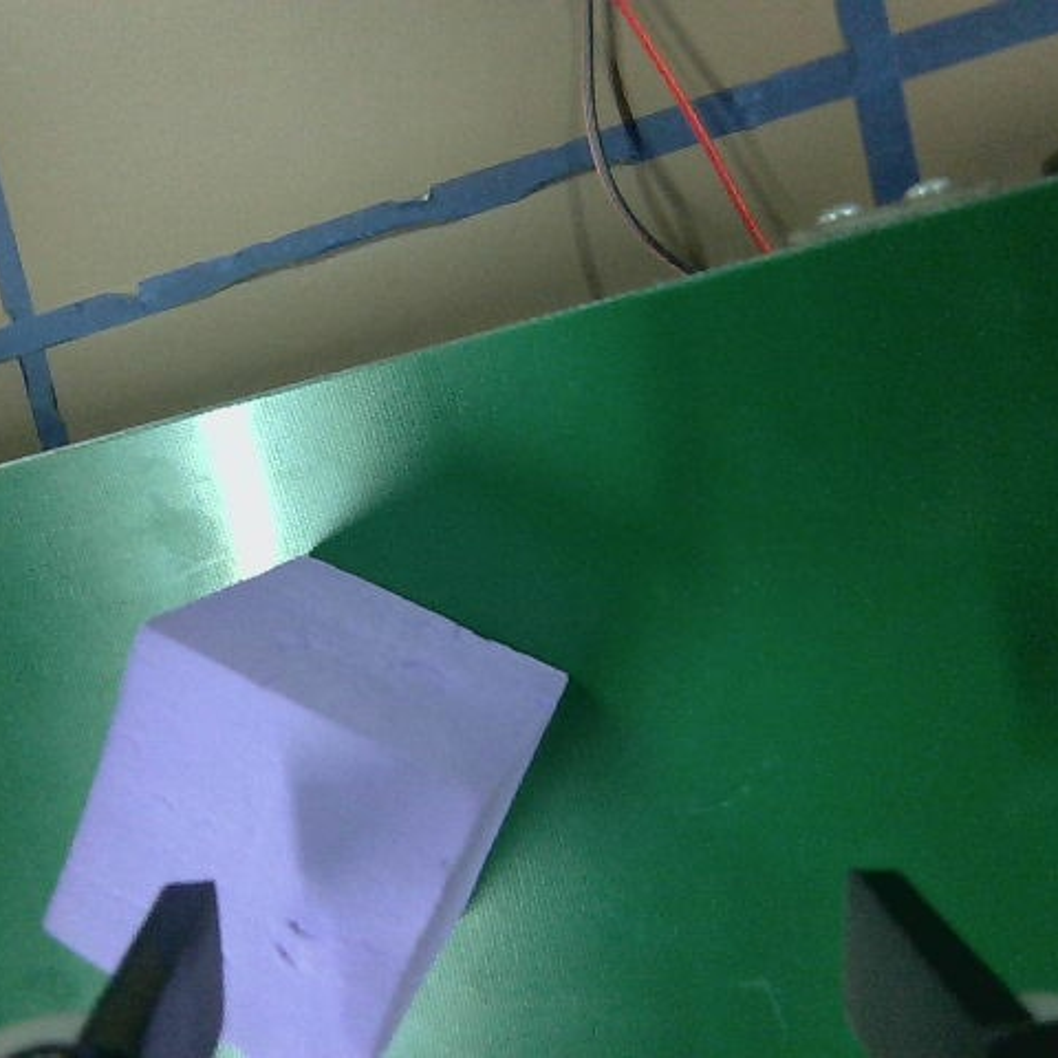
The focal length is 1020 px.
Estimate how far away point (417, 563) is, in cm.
20.2
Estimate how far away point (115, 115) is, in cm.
28.1
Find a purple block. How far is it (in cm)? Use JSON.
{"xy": [320, 748], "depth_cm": 15.3}
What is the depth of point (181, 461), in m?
0.213
